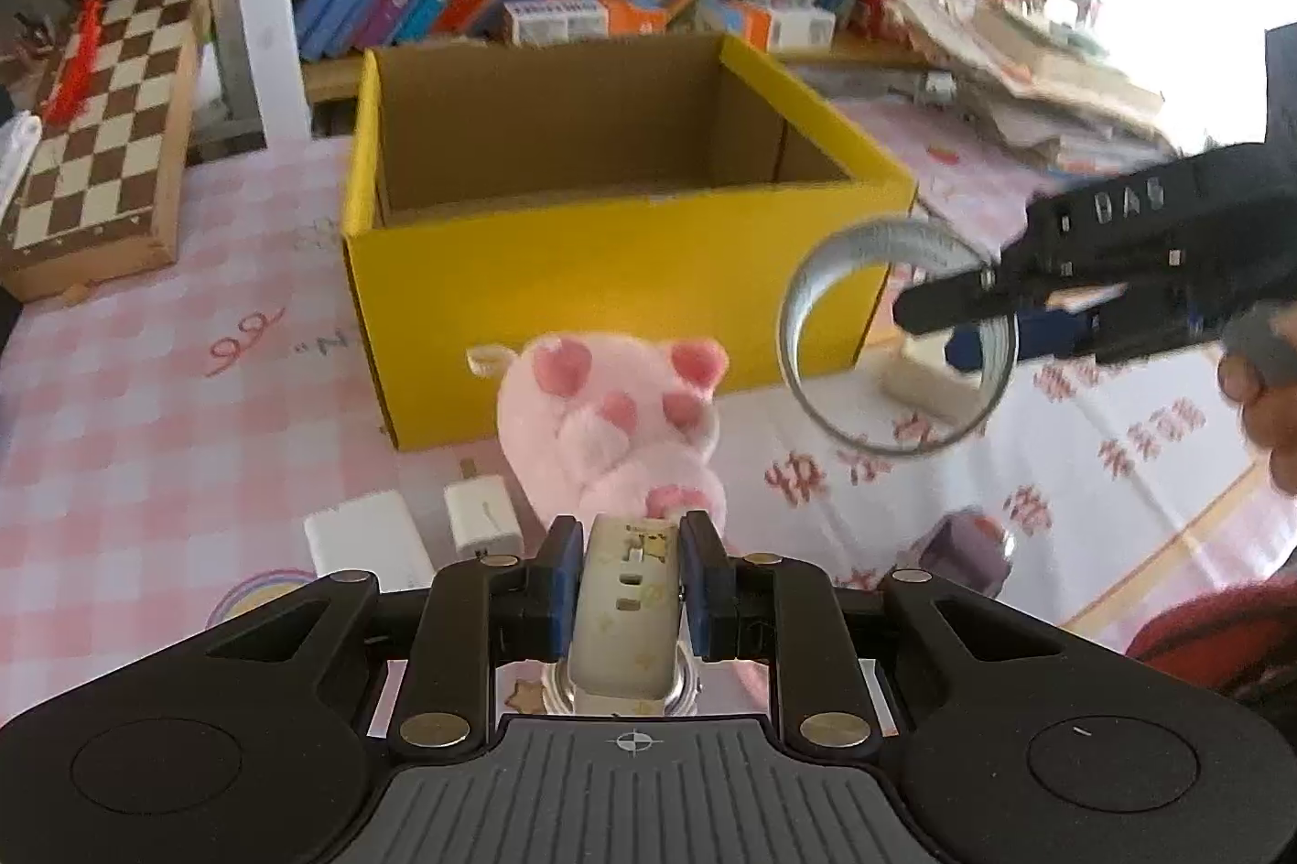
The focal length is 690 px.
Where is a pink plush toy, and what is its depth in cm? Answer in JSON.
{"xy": [613, 429], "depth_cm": 23.2}
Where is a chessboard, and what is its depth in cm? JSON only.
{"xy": [105, 145], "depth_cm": 35.8}
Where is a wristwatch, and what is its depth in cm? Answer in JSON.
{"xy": [627, 612], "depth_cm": 10.6}
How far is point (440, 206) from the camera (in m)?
0.448
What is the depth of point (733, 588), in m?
0.098
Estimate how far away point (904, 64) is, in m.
0.684
